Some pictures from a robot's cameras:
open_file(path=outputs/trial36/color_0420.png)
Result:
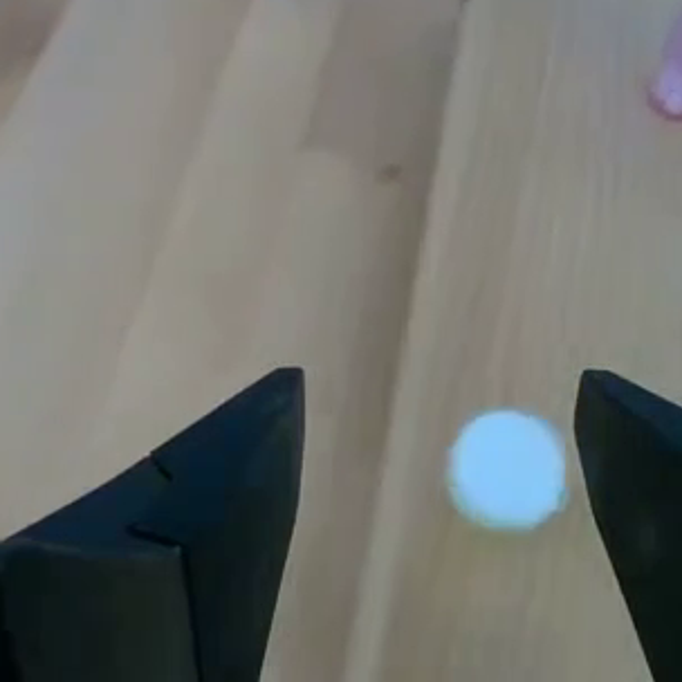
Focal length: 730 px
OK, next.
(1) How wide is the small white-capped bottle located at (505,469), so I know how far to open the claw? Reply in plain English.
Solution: Somewhere near 2.7 cm.
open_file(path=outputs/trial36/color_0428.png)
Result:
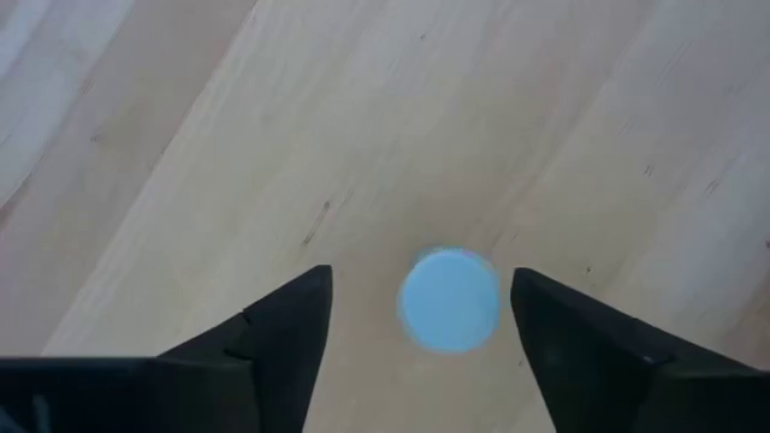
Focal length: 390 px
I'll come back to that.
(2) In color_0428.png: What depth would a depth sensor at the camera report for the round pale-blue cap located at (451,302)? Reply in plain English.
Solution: The depth is 9.9 cm.
